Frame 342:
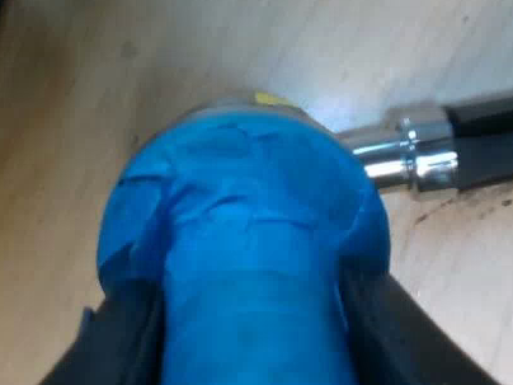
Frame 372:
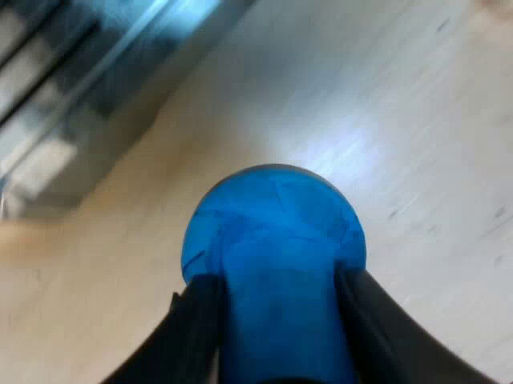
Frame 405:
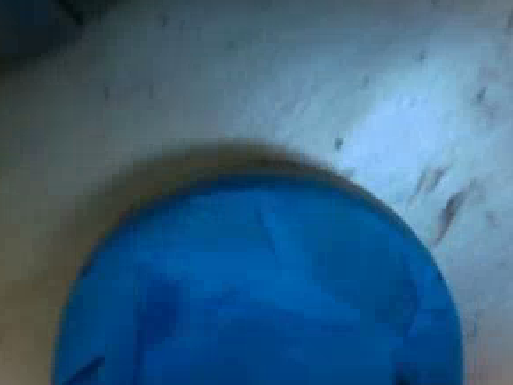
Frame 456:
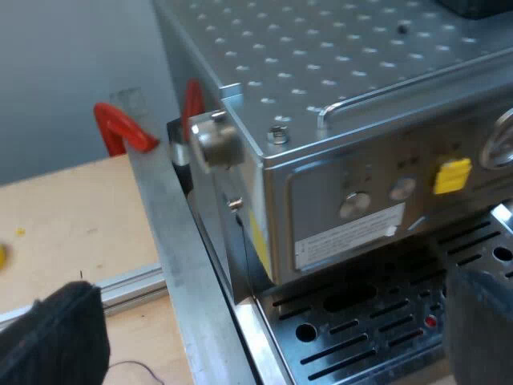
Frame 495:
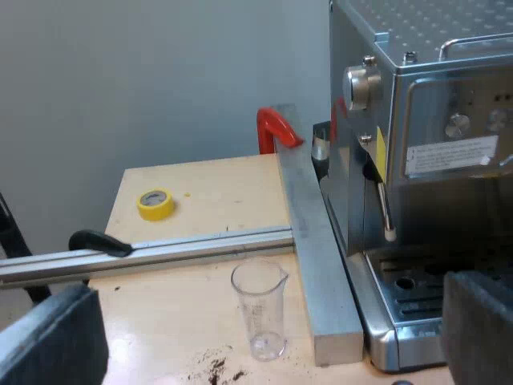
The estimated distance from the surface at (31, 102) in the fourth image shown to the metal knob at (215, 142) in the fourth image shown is 0.724 m.
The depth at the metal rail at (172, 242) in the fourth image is 0.534 m.
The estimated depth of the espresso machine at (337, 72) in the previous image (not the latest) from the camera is 0.260 m.
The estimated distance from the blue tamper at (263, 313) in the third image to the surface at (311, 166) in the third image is 0.039 m.
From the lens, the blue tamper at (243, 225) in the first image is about 0.111 m away.
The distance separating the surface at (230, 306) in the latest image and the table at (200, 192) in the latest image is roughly 0.252 m.
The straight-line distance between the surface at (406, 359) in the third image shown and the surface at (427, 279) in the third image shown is 0.011 m.
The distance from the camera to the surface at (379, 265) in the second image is 0.270 m.
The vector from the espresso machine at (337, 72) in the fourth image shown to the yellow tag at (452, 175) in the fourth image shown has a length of 0.084 m.
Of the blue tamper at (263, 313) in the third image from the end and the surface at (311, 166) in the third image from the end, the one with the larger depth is the surface at (311, 166) in the third image from the end.
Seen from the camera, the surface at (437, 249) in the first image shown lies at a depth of 0.241 m.
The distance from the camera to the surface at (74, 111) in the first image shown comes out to 0.228 m.
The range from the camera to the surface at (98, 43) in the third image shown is 0.143 m.
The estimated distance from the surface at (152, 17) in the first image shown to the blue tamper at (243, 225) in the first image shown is 0.130 m.
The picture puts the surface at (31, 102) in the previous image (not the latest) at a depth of 0.880 m.
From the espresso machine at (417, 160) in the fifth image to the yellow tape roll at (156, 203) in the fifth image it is 0.469 m.
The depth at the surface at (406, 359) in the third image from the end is 0.121 m.
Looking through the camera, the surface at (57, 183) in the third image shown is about 0.144 m away.
